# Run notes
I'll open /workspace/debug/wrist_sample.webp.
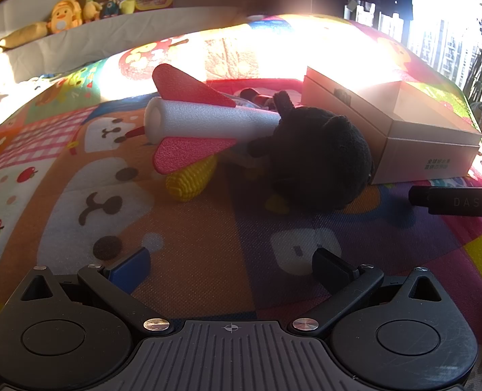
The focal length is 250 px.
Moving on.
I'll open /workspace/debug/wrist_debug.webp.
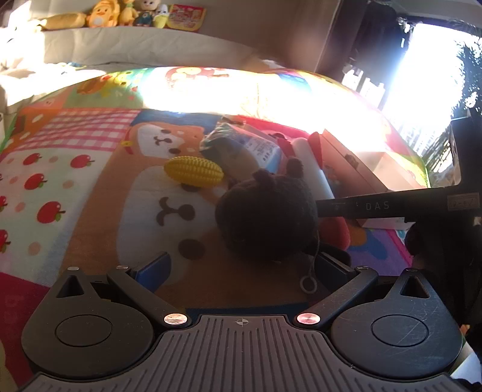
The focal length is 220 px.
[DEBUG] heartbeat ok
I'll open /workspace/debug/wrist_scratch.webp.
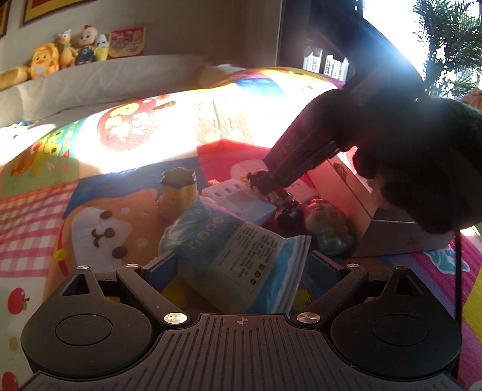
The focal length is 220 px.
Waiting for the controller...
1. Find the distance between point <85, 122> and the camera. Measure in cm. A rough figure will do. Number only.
32
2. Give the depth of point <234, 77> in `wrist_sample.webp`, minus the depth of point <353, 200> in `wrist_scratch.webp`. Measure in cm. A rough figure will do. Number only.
20
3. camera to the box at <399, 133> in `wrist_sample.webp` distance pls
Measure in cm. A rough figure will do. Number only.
19
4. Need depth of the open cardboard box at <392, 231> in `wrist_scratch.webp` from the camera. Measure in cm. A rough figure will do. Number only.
19
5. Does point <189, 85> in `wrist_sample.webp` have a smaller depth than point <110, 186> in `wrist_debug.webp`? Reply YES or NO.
YES.
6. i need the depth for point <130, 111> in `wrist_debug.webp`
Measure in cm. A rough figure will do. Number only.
38
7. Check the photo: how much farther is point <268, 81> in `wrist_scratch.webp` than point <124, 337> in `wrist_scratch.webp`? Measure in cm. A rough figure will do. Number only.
39
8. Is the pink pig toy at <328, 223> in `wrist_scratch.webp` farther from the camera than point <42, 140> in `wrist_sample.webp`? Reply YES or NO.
NO.
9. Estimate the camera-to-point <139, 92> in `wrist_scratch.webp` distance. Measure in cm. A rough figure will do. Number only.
112
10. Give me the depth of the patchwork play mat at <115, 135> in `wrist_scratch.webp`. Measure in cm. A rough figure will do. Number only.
32
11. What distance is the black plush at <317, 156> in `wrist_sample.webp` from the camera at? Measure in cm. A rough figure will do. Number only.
16
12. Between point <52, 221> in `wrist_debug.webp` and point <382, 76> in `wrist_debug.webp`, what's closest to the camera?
point <52, 221> in `wrist_debug.webp`
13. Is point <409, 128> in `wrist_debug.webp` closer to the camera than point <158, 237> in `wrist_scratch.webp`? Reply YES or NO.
NO.
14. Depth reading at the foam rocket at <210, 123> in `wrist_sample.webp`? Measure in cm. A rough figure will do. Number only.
16
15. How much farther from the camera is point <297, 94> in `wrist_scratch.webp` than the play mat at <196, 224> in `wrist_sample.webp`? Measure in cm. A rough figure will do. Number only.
26
